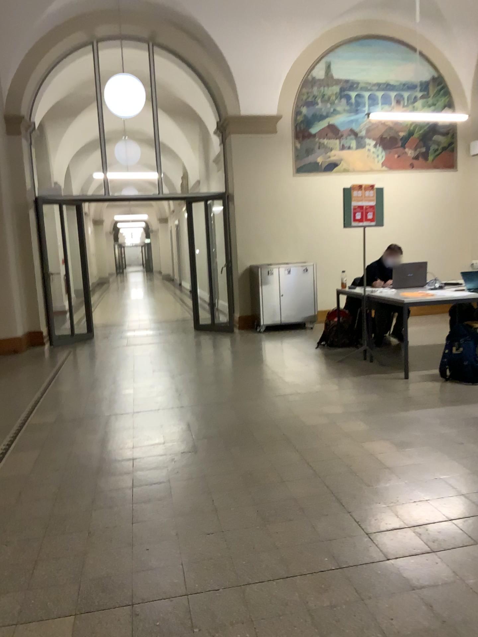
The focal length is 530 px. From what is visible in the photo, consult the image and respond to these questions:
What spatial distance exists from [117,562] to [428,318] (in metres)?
3.55

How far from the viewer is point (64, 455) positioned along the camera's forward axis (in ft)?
11.0

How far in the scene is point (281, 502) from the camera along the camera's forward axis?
2592 millimetres

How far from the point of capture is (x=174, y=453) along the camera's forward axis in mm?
3314

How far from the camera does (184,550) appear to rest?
88.0 inches

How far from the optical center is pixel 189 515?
2.52 metres

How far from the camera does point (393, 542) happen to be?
7.20 feet

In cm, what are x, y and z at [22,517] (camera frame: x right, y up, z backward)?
(-105, -101, -259)

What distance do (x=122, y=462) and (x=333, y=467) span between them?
1252 millimetres

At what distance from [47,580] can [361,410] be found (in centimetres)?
251

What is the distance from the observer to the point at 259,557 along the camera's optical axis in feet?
7.05

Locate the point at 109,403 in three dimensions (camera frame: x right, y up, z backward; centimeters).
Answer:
(-108, -77, -445)

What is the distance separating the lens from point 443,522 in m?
2.33

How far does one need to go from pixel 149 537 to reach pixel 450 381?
10.3 feet

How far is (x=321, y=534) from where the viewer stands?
2.28 m

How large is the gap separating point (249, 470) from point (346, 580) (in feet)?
3.54

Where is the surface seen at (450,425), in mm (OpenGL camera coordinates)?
(1409, -755, -3518)
